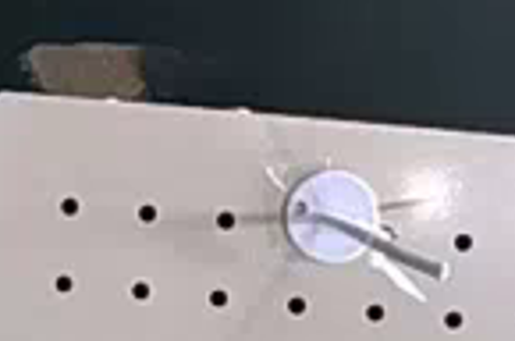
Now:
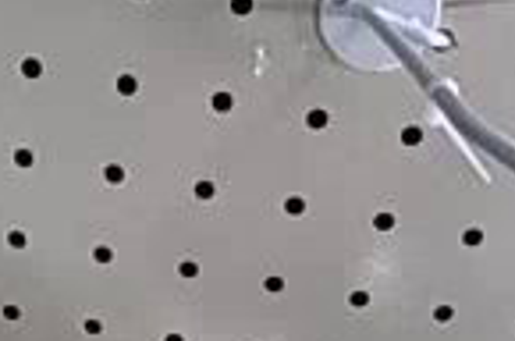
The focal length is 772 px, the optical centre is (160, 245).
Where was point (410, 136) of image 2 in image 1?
[374, 313]
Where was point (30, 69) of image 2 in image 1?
[62, 284]
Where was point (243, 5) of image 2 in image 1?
[227, 221]
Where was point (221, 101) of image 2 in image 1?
[218, 297]
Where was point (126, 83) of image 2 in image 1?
[140, 289]
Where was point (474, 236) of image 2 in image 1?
out of view
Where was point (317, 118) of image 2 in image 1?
[297, 305]
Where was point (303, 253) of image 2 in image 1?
out of view
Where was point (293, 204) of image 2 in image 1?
out of view
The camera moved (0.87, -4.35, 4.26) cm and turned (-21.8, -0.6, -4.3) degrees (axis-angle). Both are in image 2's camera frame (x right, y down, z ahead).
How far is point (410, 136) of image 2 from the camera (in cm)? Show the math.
Match in image 1: (374, 313)
Lens distortion: small
With the camera's turn undone = (374, 313) rotated by (21.8, 0.6, 4.3) degrees = (396, 30)
Disparity in y = 30 - 136 = -106 px
Pixels from centre = 30 - 245 = -215 px
Depth = (focal length * move down - pixels from centre * move ahead) / disparity = (772 * (-4.35) - (-215) * 4.26) / (-106) = (-3358.2 - (-915.9)) / (-106) = -2442.3 / (-106) = 23.0 cm
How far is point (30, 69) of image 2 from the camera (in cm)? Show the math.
Match in image 1: (62, 284)
Lens distortion: small
With the camera's turn undone = (62, 284) rotated by (21.8, 0.6, 4.3) degrees = (74, -27)
Disparity in y = -27 - 69 = -96 px
Pixels from centre = -27 - 245 = -272 px
Depth = (focal length * move down - pixels from centre * move ahead) / disparity = (772 * (-4.35) - (-272) * 4.26) / (-96) = (-3358.2 - (-1158.72)) / (-96) = -2199.48 / (-96) = 22.9 cm
